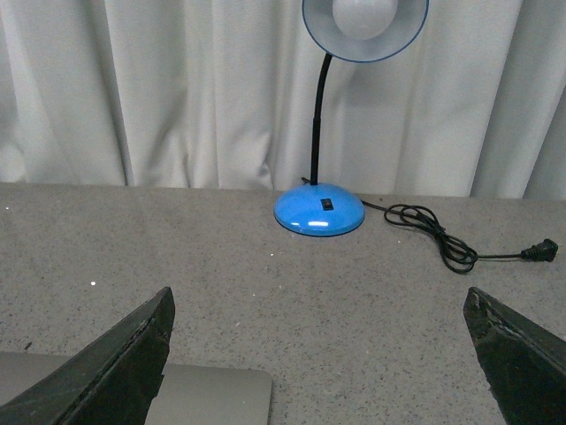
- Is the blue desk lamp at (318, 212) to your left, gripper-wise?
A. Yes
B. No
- B.
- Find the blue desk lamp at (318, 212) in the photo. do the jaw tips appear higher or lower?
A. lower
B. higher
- A.
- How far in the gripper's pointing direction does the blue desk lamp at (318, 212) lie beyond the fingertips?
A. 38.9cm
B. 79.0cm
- A.
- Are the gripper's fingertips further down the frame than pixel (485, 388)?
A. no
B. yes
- A.
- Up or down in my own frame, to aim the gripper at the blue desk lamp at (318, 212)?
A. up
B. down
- B.
